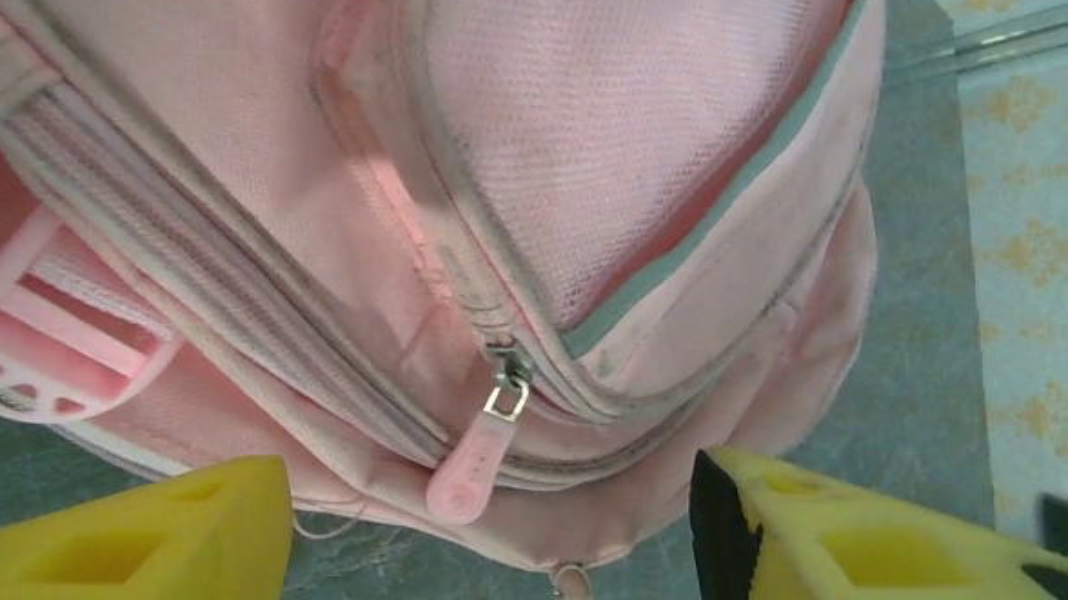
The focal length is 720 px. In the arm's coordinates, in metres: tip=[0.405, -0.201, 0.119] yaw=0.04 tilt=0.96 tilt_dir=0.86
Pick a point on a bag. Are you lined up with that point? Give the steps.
Bag: pixel (396, 139)
Going straight down, the gripper lands at: (239, 444)
Gap right in the image ≈ 0.006 m
Gap up in the image ≈ 0.056 m
Image right, in the arm's axes = (cos(yaw), sin(yaw)) = (cos(0.04), sin(0.04)) = (0.999, 0.040)
Image up, in the arm's axes = (-sin(yaw), cos(yaw)) = (-0.040, 0.999)
Move = gap right × image right + gap up × image up = 0.006 × (0.999, 0.040) + 0.056 × (-0.040, 0.999) = (0.004, 0.056) m
New position = tip + move = (0.405, -0.201) + (0.004, 0.056) = (0.409, -0.145) m
Distance to move = √(0.004² + 0.056²) = 0.056 m
Lined up (within 0.02 m)? 0.056 ≥ 0.02, so no
